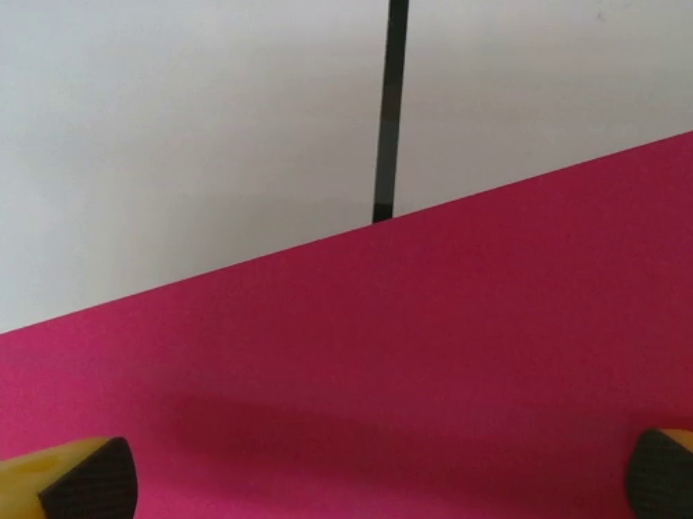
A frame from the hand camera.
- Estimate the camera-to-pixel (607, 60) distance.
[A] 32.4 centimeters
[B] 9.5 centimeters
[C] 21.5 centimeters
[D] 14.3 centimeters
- [B] 9.5 centimeters
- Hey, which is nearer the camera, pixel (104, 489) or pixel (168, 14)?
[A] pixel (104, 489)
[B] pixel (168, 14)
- [A] pixel (104, 489)
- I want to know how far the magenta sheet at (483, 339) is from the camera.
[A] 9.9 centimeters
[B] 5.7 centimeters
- [A] 9.9 centimeters
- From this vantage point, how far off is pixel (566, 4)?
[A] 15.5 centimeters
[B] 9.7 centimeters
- [B] 9.7 centimeters
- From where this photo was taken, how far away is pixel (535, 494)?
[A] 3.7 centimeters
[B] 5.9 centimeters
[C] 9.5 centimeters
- [C] 9.5 centimeters
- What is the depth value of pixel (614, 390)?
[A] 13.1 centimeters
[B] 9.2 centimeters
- [B] 9.2 centimeters
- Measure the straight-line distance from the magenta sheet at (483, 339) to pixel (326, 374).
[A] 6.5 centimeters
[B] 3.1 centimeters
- [B] 3.1 centimeters
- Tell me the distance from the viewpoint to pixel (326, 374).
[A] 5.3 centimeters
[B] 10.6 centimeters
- [B] 10.6 centimeters
